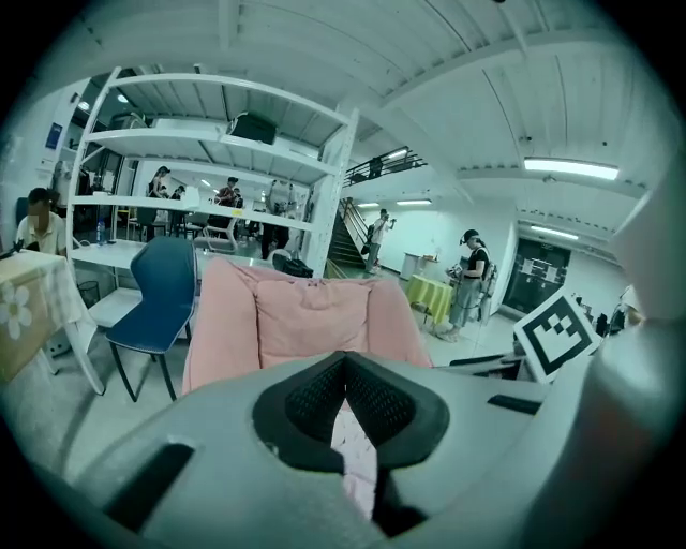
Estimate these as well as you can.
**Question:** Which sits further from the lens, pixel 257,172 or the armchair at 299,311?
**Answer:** Pixel 257,172

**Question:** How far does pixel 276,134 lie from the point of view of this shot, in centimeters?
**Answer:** 82.5 cm

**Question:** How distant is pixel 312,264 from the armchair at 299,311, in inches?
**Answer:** 44.4 in

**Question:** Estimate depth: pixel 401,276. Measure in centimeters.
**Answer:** 452.8 cm

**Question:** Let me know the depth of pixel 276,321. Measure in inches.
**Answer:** 14.8 in

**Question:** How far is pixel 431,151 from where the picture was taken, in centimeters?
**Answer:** 204.2 cm

